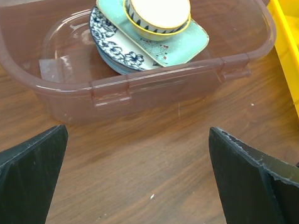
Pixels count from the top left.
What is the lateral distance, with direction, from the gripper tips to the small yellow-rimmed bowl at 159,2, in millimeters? 25 millimeters to the right.
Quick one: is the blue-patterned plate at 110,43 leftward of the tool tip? Yes.
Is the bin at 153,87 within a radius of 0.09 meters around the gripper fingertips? No.
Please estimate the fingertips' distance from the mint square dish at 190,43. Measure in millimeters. 352 millimeters.
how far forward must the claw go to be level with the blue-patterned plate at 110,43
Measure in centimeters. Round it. 29 centimeters.
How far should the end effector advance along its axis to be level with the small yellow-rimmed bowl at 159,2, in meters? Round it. 0.31 meters.
